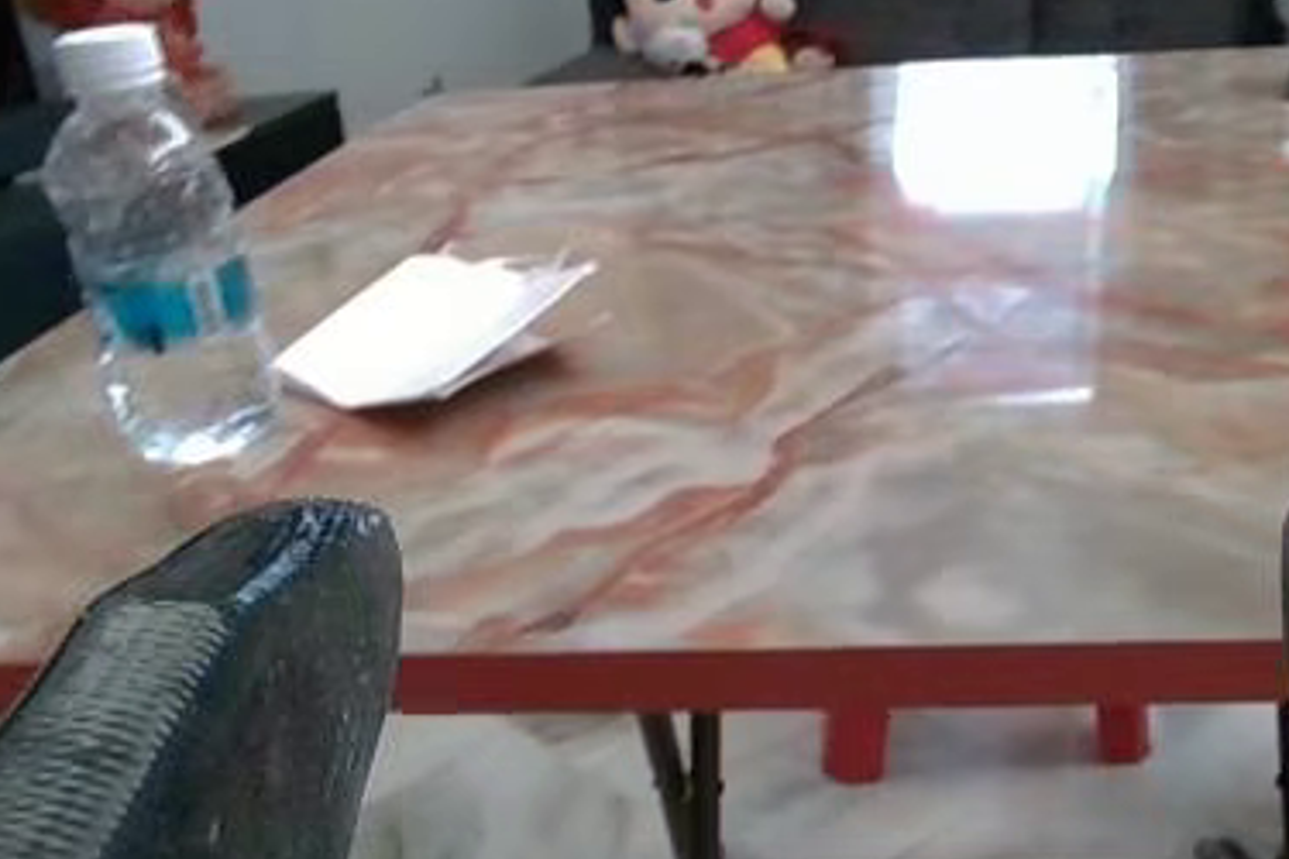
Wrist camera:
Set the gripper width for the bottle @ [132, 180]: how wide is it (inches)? 1.9in.
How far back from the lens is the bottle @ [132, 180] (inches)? 16.5in.
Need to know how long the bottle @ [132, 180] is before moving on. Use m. 0.136m.
